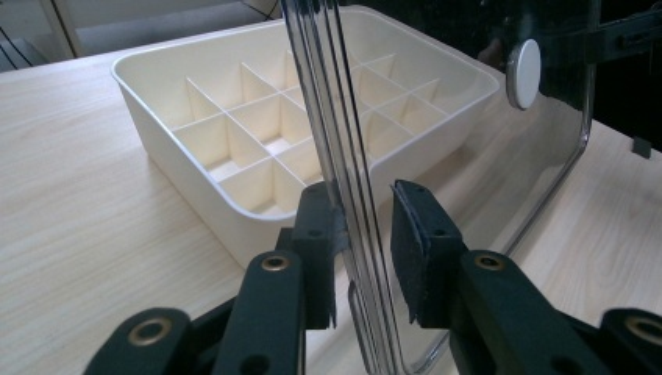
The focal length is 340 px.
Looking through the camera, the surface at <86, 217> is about 24.4 centimetres away.
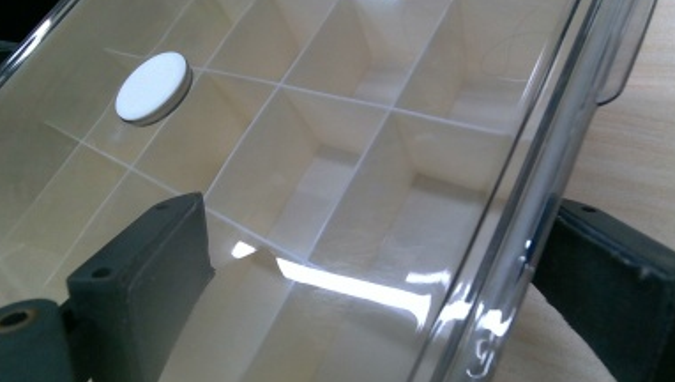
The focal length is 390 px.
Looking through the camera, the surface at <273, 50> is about 22.4 centimetres away.
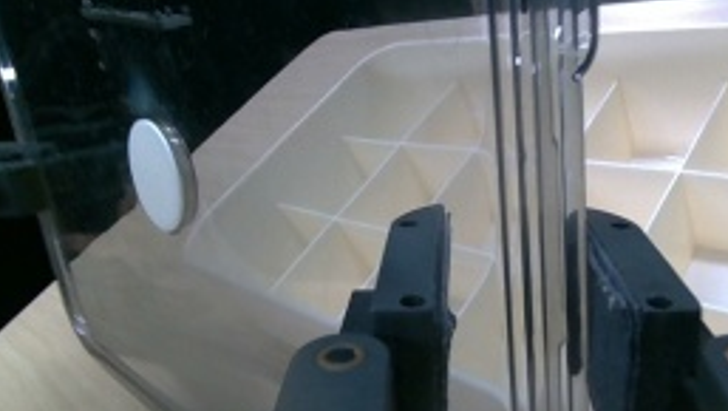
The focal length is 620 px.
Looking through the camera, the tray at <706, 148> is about 25.9 centimetres away.
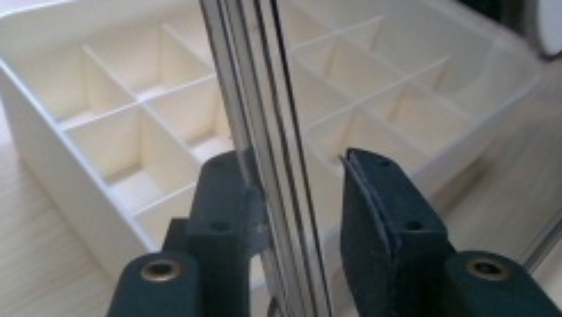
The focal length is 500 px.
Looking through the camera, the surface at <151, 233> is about 22.8 centimetres away.
